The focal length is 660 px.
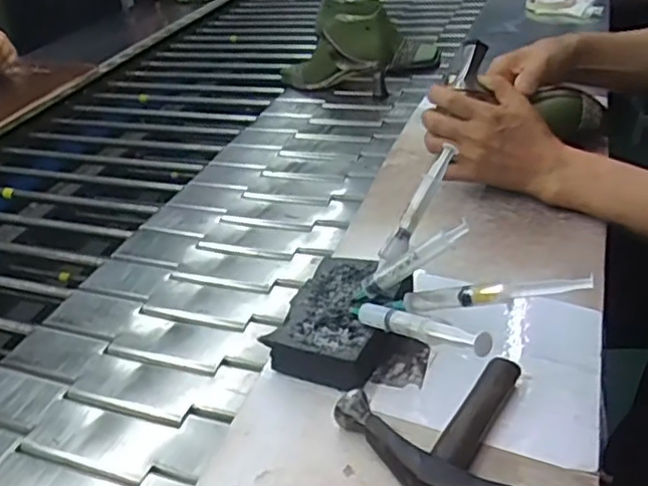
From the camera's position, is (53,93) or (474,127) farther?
(53,93)

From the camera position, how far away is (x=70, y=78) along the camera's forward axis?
4.382 feet

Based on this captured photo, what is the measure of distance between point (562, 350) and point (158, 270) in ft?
1.49

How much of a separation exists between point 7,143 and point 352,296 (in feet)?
2.81

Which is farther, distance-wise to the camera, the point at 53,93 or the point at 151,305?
the point at 53,93

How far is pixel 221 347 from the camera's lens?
0.65 m

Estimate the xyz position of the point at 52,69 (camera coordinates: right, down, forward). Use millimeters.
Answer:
(-569, -364, 1370)

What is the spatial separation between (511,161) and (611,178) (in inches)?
3.74

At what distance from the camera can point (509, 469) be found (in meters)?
0.44

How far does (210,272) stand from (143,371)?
0.17 metres

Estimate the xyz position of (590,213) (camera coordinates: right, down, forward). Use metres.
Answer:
(0.267, -0.030, 0.677)

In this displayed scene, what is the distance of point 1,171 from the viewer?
1.06 meters

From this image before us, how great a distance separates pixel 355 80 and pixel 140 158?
40.3 centimetres

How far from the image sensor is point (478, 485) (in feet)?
1.33

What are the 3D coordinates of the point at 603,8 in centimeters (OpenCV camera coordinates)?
(54.2, -45.6, 131.5)

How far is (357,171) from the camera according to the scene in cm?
95.4

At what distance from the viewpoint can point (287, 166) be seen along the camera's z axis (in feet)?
3.23

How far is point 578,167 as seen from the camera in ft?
2.19

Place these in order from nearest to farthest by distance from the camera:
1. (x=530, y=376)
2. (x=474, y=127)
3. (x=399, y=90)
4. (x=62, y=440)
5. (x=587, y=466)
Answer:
(x=587, y=466) → (x=530, y=376) → (x=62, y=440) → (x=474, y=127) → (x=399, y=90)

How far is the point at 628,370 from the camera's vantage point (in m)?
0.76

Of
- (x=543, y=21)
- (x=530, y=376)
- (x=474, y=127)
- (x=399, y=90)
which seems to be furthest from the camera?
(x=543, y=21)

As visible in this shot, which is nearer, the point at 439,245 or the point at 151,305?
the point at 439,245

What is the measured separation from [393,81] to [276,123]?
9.78 inches
